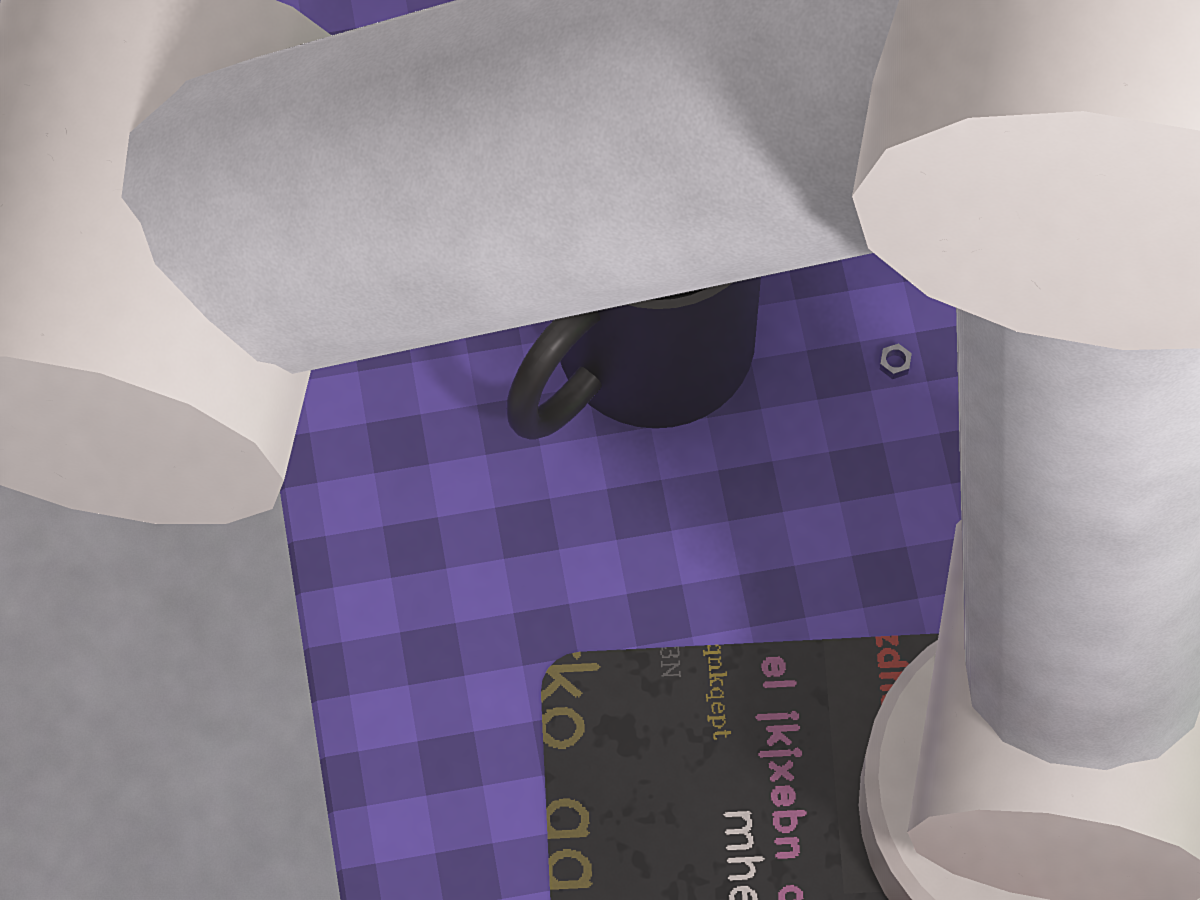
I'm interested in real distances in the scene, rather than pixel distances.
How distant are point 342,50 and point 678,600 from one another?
428 millimetres

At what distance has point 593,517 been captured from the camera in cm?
104.7

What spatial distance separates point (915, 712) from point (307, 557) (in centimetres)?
20.6

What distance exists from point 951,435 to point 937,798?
21.1 centimetres

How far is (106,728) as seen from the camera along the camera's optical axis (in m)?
1.789

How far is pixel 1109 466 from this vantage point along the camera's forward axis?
66.5 cm

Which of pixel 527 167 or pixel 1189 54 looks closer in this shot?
pixel 1189 54

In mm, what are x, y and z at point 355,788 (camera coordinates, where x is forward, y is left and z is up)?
(1013, 77, -107)

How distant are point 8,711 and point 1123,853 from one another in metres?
1.039

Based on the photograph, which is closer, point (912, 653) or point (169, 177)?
point (169, 177)

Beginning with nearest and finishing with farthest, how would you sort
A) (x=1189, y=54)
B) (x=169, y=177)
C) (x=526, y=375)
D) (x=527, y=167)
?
(x=1189, y=54) < (x=527, y=167) < (x=169, y=177) < (x=526, y=375)

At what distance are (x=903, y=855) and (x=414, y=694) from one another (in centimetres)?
16.8

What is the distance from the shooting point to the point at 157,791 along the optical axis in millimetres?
1775

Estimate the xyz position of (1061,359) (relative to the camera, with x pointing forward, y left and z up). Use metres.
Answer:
(0.623, -0.090, 0.018)

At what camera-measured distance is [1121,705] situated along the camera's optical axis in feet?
2.645

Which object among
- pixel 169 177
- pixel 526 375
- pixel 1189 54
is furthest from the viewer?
pixel 526 375

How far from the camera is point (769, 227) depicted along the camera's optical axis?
582mm

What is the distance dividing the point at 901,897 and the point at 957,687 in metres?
0.116

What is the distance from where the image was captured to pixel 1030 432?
66.4 centimetres

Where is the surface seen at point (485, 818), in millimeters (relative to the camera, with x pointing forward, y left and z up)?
(1009, 36, -116)

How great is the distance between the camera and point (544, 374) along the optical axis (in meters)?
0.984

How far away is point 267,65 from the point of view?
647mm

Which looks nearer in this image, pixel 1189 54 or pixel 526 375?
pixel 1189 54
